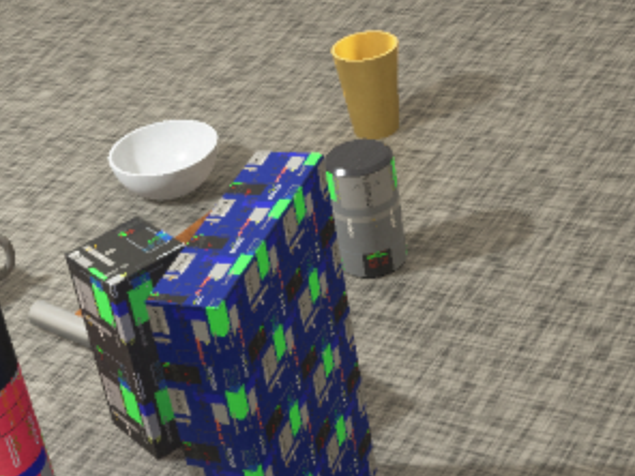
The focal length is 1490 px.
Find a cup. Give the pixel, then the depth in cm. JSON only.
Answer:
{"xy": [370, 82], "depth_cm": 163.0}

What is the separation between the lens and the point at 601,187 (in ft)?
4.997

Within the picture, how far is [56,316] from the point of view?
1.427 metres

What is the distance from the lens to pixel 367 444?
1.186 metres

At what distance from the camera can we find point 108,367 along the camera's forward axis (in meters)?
1.256

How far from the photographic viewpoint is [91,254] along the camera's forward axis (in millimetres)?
1209

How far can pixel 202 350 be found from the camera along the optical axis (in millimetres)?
936
